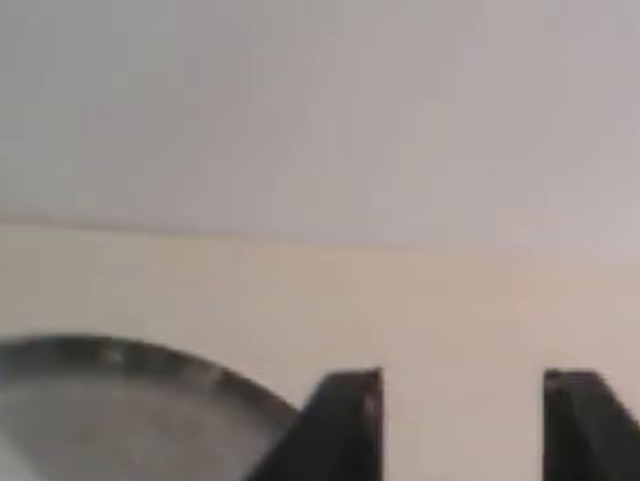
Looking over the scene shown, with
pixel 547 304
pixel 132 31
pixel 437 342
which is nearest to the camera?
pixel 132 31

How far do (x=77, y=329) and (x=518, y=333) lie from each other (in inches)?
12.67

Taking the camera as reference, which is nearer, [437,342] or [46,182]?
[46,182]

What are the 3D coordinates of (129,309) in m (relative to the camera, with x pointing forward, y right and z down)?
(0.572, -0.096, 0.034)

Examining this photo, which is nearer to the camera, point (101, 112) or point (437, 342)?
point (101, 112)

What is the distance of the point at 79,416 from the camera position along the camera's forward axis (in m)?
0.49

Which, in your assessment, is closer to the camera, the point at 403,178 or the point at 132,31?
the point at 132,31

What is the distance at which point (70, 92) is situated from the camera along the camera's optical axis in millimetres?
548

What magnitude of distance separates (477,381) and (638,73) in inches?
9.38

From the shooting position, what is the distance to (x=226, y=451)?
111mm

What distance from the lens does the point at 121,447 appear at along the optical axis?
484 mm

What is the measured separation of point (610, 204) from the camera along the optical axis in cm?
81.5

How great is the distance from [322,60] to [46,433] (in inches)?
9.51

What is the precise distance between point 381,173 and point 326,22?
13.5 cm

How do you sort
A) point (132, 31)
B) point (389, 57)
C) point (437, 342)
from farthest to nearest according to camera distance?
1. point (437, 342)
2. point (389, 57)
3. point (132, 31)

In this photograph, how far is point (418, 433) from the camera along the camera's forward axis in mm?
601

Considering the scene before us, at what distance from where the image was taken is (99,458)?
0.47m

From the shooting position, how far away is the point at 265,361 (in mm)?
588

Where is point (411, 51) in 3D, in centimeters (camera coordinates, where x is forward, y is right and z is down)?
(61.3, 5.2, -10.9)

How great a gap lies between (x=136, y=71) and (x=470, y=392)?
0.902 ft

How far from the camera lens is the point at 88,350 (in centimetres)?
51.2

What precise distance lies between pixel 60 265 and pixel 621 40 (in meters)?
0.37

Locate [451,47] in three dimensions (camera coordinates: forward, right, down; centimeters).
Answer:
(62.2, 7.6, -11.4)
